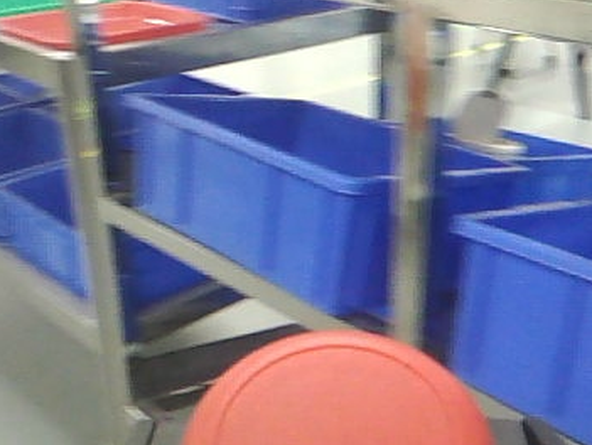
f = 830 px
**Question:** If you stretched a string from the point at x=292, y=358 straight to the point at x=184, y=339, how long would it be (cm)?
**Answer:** 163.3 cm

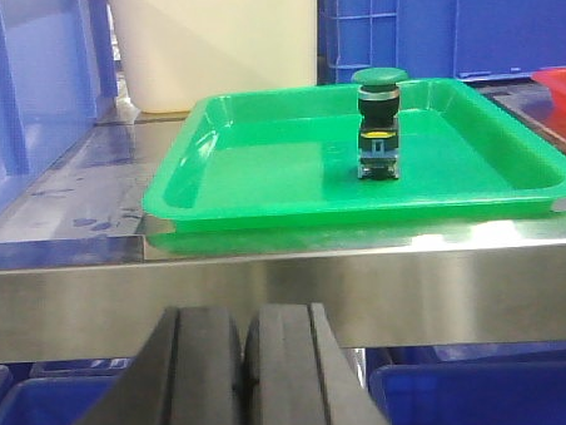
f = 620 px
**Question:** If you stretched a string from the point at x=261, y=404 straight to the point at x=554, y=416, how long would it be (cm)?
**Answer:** 85.7 cm

